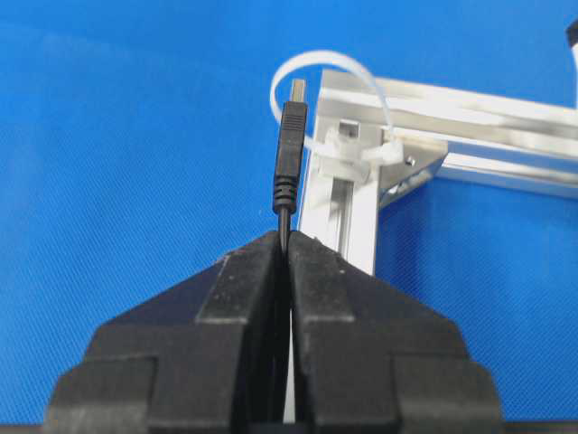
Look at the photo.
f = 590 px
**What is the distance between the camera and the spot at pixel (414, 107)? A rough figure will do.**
about 24 centimetres

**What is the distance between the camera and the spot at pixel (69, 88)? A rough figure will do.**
about 28 centimetres

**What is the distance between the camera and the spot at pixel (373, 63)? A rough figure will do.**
about 29 centimetres

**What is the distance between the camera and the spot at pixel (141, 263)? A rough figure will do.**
about 23 centimetres

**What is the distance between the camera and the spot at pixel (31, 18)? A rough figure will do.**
about 30 centimetres

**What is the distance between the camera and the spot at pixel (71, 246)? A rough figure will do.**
about 24 centimetres

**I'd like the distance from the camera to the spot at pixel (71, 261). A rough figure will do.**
about 23 centimetres

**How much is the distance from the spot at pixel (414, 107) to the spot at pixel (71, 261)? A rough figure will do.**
about 15 centimetres

